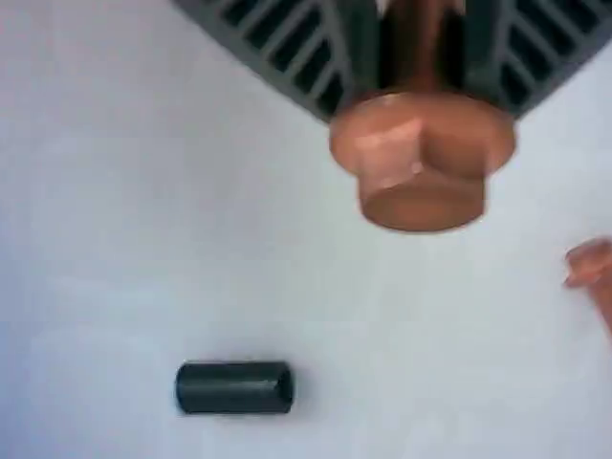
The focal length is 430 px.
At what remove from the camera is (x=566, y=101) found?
300 millimetres

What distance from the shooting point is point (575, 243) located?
290mm

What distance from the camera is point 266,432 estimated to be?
263 mm

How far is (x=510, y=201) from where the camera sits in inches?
11.40

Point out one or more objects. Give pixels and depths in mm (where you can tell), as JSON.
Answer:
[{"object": "loose black sleeve", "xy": [234, 386], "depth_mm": 247}, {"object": "copper bolt", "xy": [421, 162]}]

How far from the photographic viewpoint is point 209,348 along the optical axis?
265 mm

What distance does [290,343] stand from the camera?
0.269 metres

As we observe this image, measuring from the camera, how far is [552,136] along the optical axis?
297 millimetres

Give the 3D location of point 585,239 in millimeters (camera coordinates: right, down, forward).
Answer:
(187, 6, 290)

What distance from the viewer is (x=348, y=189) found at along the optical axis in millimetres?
283
